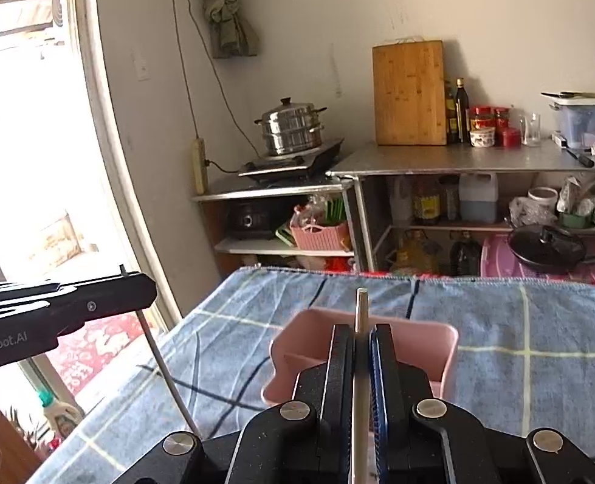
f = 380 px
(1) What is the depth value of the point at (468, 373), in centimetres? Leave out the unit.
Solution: 37.9
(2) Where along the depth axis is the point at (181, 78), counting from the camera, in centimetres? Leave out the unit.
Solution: 146.1
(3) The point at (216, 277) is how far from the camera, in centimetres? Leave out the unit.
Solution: 174.5
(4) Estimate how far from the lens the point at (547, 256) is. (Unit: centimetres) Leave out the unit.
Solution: 105.5
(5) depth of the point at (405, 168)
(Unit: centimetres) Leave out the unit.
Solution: 116.7
